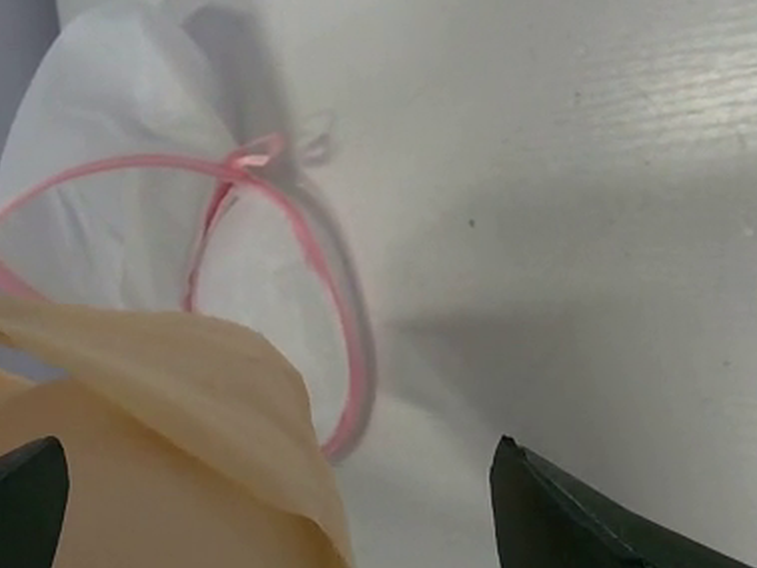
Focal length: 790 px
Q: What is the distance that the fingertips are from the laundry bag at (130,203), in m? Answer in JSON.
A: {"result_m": 0.329}
